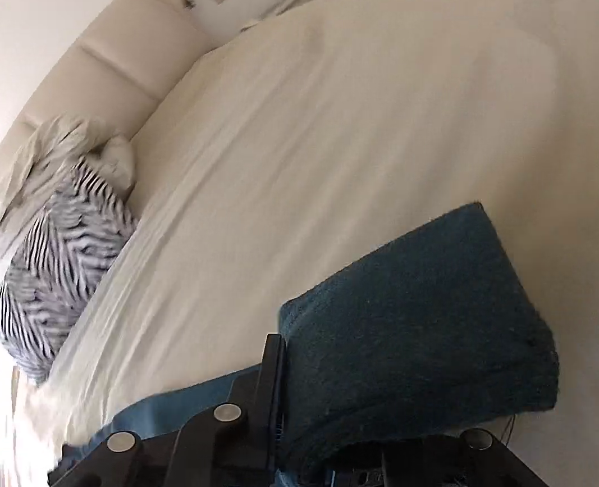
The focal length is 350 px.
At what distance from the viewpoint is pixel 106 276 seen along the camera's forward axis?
2.127 ft

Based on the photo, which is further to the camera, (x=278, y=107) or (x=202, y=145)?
(x=202, y=145)

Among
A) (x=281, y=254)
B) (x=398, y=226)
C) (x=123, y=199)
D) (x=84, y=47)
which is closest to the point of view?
(x=398, y=226)

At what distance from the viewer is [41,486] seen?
16.24 inches

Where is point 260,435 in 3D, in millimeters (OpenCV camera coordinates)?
(-9, 46, 74)

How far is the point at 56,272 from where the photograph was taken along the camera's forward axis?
66.3 cm

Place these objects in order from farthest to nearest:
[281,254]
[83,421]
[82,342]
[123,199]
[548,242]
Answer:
[123,199], [82,342], [83,421], [281,254], [548,242]

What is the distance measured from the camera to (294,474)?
73 mm

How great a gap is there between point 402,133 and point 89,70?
66.35 inches

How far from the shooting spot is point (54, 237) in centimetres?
67.1

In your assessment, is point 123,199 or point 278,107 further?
point 123,199

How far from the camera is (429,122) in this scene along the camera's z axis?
26.0 centimetres

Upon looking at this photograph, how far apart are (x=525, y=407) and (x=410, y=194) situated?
7.51 inches

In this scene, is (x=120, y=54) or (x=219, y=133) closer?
(x=219, y=133)

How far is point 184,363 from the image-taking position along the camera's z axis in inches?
11.91

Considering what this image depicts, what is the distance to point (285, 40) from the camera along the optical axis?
70.9 centimetres

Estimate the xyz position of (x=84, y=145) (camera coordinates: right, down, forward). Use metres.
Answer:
(-0.559, -0.263, 0.758)

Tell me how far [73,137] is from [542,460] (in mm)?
1020

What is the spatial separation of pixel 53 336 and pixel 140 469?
84.1 centimetres

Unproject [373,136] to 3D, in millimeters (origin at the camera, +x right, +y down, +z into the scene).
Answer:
(67, -97, 299)

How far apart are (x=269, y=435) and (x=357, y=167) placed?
24.8 cm

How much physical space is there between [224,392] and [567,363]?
22.8 centimetres

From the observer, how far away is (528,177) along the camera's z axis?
0.580ft
